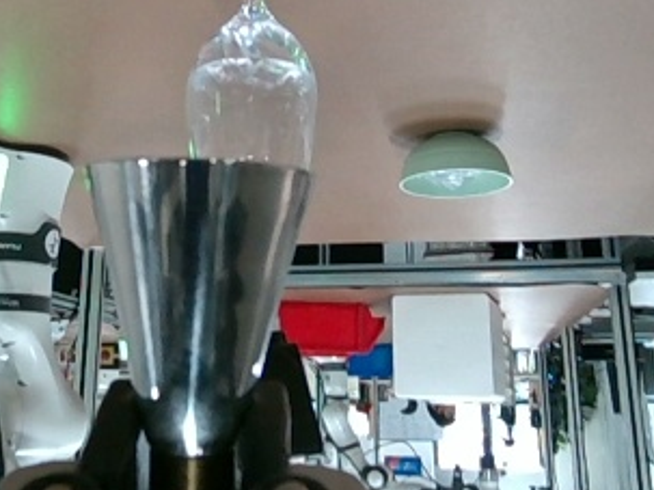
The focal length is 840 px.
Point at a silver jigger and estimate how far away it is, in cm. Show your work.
Pixel: (199, 234)
Endpoints: (199, 160), (199, 456)
Span in pixels = 456 − 160 = 296 px
True span ≈ 5.0 cm
Depth = focal length × true span ÷ span in pixels = 840 × 5.0 ÷ 296 = 14.2 cm
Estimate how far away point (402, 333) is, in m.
2.443
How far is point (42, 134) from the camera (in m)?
1.027
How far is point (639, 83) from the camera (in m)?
0.844
